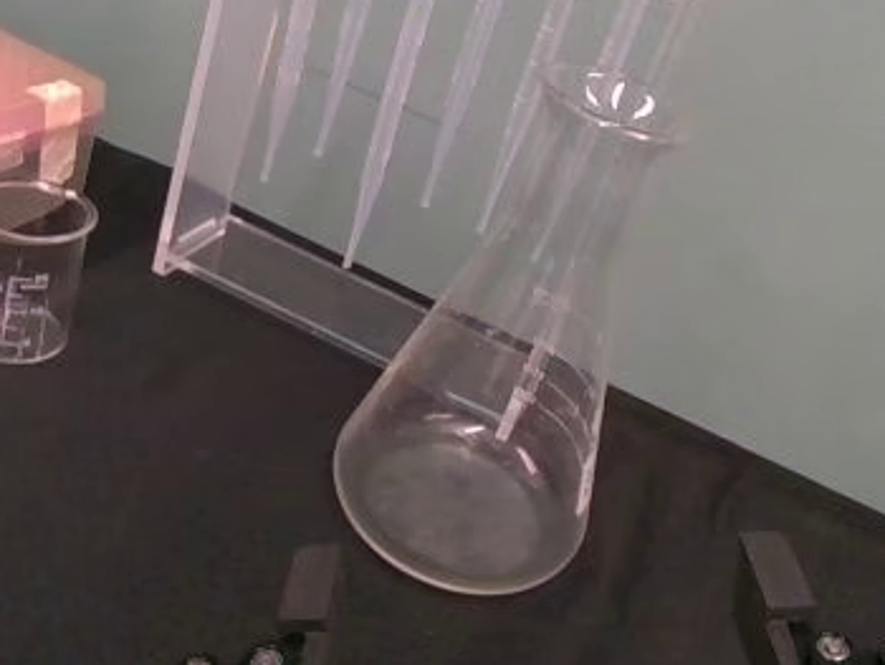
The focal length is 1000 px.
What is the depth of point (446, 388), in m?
0.330
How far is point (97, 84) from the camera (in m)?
0.395
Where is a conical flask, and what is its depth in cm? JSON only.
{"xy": [463, 461], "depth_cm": 33.4}
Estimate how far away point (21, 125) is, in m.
0.363
